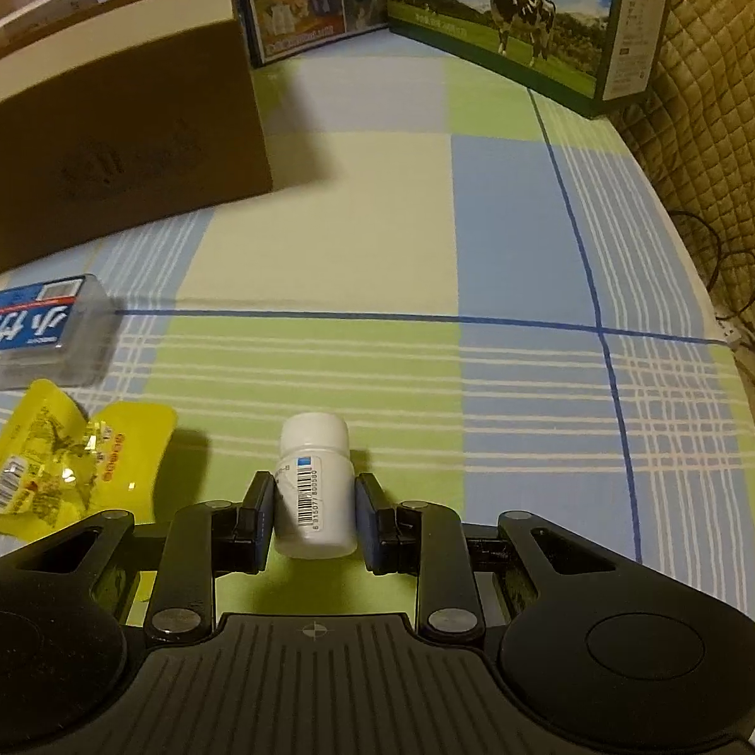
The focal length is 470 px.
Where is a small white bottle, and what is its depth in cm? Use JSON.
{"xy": [315, 487], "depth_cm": 13.0}
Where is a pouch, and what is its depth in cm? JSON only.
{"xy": [68, 462], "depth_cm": 17.4}
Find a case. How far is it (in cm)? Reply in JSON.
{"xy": [37, 328], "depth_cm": 20.9}
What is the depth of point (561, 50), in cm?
28.3
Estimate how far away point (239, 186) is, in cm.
27.4
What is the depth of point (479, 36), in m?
0.344
